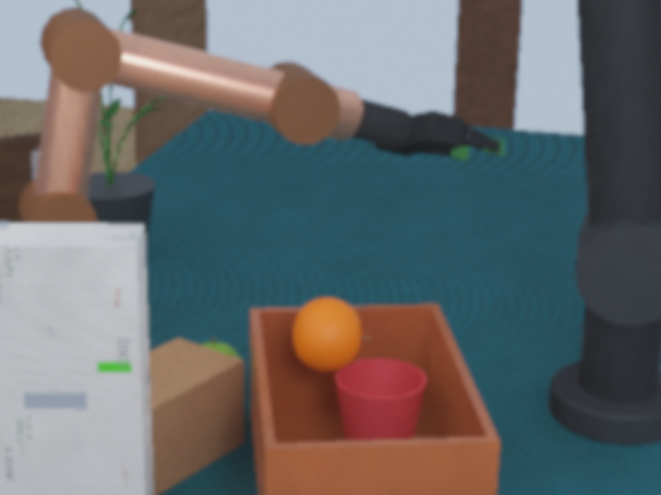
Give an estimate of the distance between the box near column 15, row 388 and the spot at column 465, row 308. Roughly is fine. ~0.7 m
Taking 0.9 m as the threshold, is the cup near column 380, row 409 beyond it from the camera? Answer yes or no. yes
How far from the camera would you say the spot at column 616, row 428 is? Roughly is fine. Around 1.4 m.
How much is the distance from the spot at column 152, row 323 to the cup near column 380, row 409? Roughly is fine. It comes to 0.5 m.
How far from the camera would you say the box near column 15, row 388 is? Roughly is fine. Depth: 1.1 m.
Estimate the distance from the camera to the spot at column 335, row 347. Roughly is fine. Looks like 1.3 m.
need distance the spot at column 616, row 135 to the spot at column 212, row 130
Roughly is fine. Best guess: 1.3 m.
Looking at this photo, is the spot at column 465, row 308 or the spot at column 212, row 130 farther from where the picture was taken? The spot at column 212, row 130 is the more distant one.
